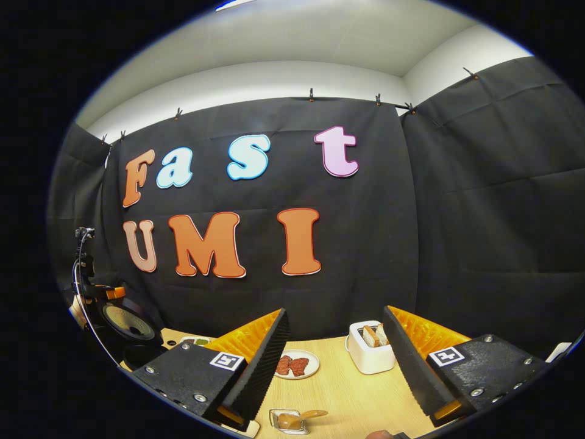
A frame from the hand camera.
**how far is it the spot at (218,201) to the spot at (407,264)
Options: 201.8cm | 442.0cm | 92.2cm**
92.2cm

**how far is it the spot at (454,255) to the spot at (271,175)
Options: 86.2cm | 189.2cm**
86.2cm

**how far is it the spot at (244,308) to the spot at (433,291)
Options: 327.8cm | 135.3cm | 86.9cm | 210.6cm**
86.9cm

**Pick the nearer of the spot at (301,354) and the spot at (407,264).
Options: the spot at (301,354) | the spot at (407,264)**
the spot at (301,354)

**distance from camera to the spot at (433,291)?
Options: 144.2cm | 65.6cm | 316.9cm | 29.8cm**
65.6cm

**Say the depth of the spot at (271,175).
Options: 82.2cm | 23.6cm | 54.2cm | 35.7cm**
82.2cm

**Which is nearest the camera out of the spot at (454,255) and the spot at (218,201)?
Options: the spot at (454,255) | the spot at (218,201)**
the spot at (454,255)

**How far into the scene is the spot at (244,308), counting from the camera?
Options: 166.7cm | 37.4cm | 79.0cm | 17.7cm**
79.0cm

